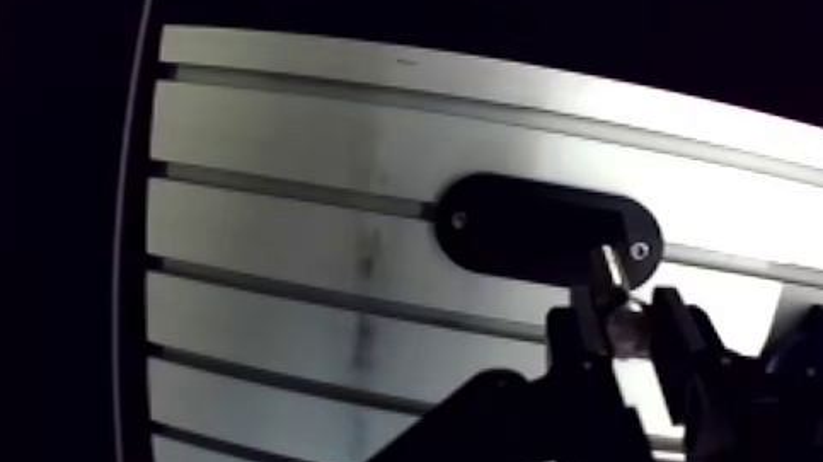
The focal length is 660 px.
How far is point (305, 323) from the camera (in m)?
0.313
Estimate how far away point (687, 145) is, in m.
0.298
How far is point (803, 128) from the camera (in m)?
0.289
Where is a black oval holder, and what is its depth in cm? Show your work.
Pixel: (523, 227)
Edge pixels: (536, 281), (553, 182)
Apparent size = sqrt((553 - 536)^2 + (281 - 182)^2) = 100 px
Actual size ≈ 4.5 cm
Depth = focal length * actual size / apparent size = 660 * 4.5 / 100 = 29.7 cm
